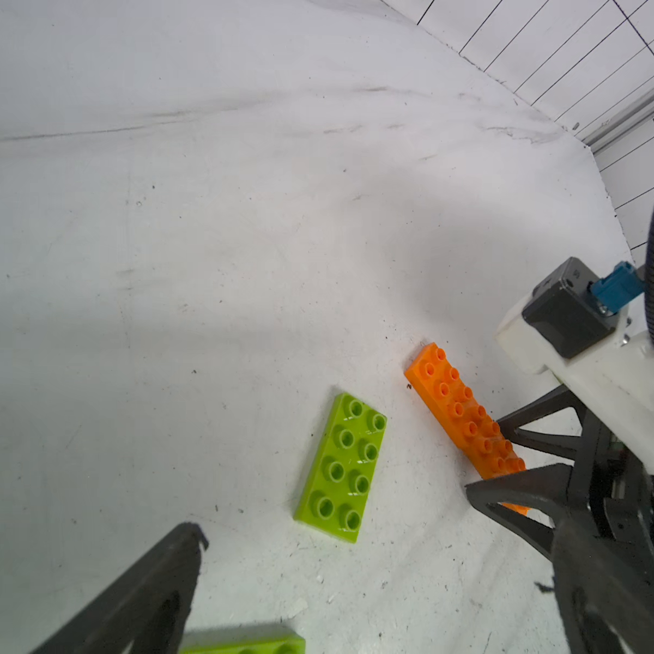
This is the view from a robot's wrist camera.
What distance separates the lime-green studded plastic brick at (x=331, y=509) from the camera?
17.1 centimeters
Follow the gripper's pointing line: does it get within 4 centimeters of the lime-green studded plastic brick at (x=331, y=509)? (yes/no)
No
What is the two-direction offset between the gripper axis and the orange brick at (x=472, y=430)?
Right 7.6 centimeters, down 8.2 centimeters
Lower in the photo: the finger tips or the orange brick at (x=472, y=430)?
The finger tips
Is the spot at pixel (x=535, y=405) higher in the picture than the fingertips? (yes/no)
Yes
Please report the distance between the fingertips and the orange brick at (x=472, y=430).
17.1 centimeters
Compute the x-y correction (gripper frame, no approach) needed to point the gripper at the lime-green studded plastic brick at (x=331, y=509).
Left 1.4 centimeters, down 6.0 centimeters
